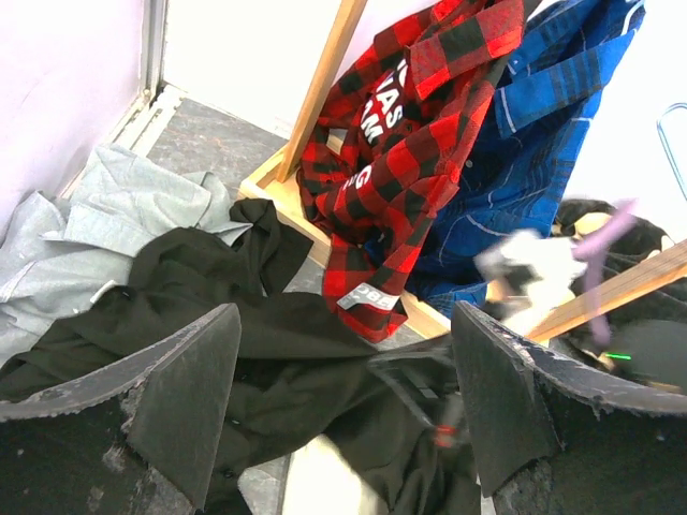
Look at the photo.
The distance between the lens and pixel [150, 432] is 0.08m.
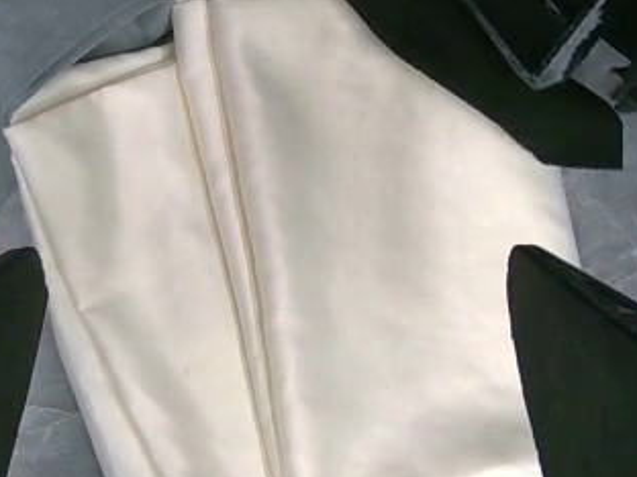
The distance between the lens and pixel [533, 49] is 0.29m.
